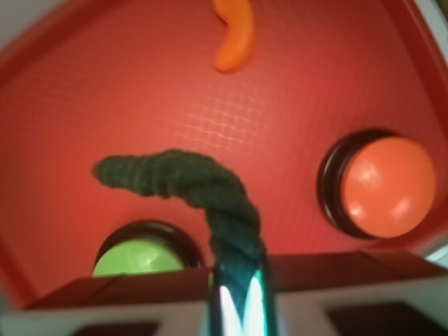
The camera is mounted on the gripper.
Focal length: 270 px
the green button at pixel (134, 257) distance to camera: 18.3 cm.
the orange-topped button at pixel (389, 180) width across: 7.5 cm.
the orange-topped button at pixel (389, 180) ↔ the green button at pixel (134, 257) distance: 18.8 cm.
